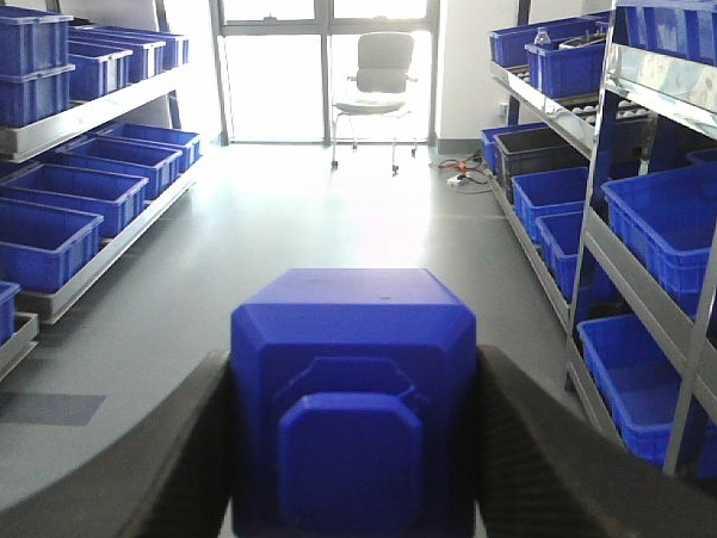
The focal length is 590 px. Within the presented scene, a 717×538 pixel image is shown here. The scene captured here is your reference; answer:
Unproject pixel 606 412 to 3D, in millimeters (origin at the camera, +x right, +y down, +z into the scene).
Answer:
(597, 345, 1458)

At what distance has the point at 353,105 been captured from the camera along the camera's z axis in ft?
13.190

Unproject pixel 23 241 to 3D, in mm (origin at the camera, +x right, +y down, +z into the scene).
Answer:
(-1277, -105, 2245)

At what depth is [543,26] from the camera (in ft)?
9.055

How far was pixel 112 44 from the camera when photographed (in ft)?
8.262

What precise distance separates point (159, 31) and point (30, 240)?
5.131 ft

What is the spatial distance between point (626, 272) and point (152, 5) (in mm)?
3125

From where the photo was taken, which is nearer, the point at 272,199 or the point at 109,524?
the point at 109,524

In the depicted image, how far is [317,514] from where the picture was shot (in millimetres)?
97

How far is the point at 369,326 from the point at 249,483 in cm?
3.5

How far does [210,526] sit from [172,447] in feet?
0.077

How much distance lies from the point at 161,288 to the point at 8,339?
0.824 metres

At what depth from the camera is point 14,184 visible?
7.891 feet

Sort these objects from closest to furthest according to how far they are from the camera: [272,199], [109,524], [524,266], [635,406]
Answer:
[109,524], [635,406], [524,266], [272,199]

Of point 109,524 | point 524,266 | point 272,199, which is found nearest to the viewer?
point 109,524

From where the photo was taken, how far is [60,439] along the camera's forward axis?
1660mm

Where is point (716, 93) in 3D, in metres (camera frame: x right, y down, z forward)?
(0.578, -0.284, 0.958)

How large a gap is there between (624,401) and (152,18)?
3.242 metres

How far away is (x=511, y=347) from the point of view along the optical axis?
2.039 metres

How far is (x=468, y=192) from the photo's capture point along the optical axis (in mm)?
3547

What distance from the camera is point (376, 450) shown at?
9.3 cm

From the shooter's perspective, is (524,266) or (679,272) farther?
(524,266)
